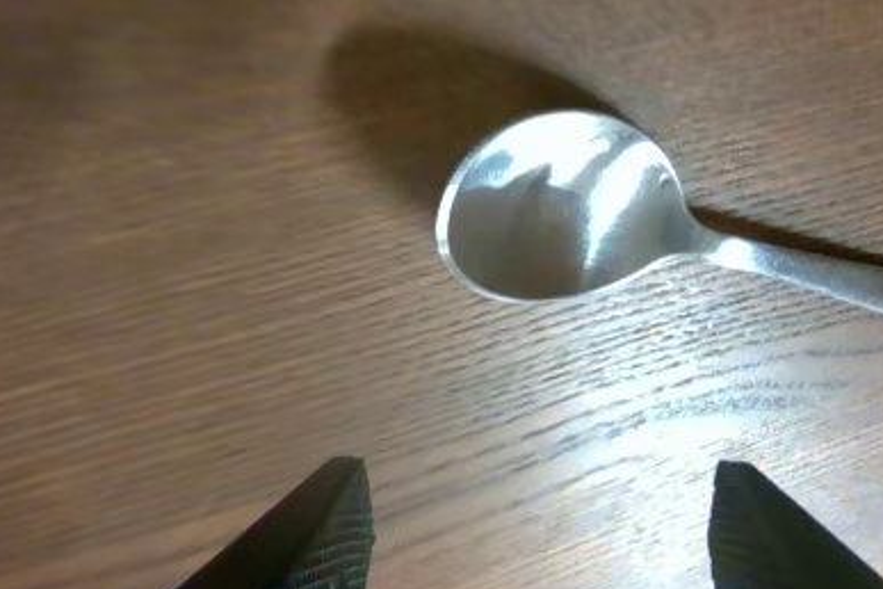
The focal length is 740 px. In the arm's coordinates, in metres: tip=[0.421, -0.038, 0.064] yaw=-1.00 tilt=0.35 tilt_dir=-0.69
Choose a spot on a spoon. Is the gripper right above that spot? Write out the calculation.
Spoon: at (566, 215)
Where the gripper would land: (424, 287)
Error right in the image ≈ 0.028 m
Error up in the image ≈ 0.016 m
Image right, in the arm's axes = (cos(yaw), sin(yaw)) = (cos(-1.00), sin(-1.00)) = (0.540, -0.841)
Image up, in the arm's axes = (-sin(yaw), cos(yaw)) = (0.841, 0.540)
Move = error right × image right + error up × image up = 0.028 × (0.540, -0.841) + 0.016 × (0.841, 0.540) = (0.029, -0.015) m
New position = tip + move = (0.421, -0.038) + (0.029, -0.015) = (0.450, -0.053) m
Length of the move = √(0.029² + (-0.015)²) = 0.033 m
Lined up (within 0.02 m)? 0.033 ≥ 0.02, so no
